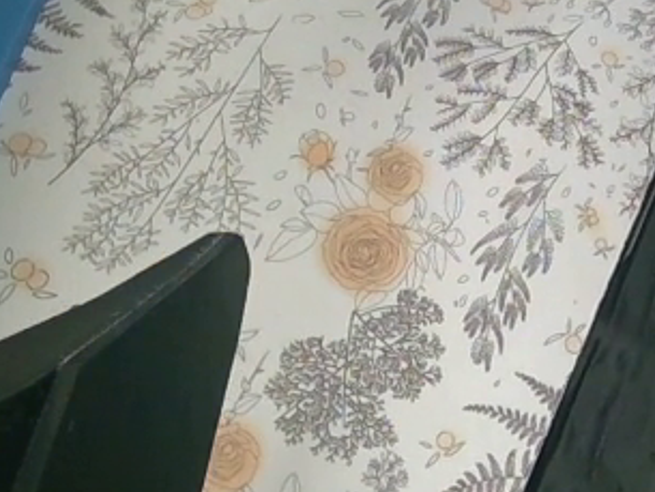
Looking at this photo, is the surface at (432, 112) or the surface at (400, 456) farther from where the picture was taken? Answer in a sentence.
That's the surface at (432, 112).

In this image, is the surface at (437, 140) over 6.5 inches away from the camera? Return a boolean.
True

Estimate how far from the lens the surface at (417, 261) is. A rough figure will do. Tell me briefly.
Roughly 15 inches from the viewpoint.

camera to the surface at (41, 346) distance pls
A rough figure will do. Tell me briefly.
4 inches or so.

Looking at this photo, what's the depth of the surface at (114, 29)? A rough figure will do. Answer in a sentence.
The camera is 17 inches from the surface at (114, 29).

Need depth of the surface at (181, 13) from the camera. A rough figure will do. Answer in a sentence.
I'd say 17 inches.

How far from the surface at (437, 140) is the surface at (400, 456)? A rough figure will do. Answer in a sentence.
It comes to 6 inches.

